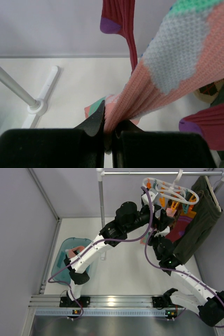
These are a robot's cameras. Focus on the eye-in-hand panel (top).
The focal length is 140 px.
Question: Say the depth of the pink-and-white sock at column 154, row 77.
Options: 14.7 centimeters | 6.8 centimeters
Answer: 6.8 centimeters

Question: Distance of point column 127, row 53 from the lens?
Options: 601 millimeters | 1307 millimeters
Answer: 601 millimeters

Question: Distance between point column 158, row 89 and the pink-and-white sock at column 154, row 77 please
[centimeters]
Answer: 1.0 centimeters

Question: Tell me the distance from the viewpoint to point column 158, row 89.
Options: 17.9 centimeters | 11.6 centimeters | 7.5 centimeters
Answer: 7.5 centimeters

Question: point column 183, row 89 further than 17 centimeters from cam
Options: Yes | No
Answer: No

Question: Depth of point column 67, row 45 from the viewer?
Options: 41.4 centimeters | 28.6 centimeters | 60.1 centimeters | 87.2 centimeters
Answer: 60.1 centimeters

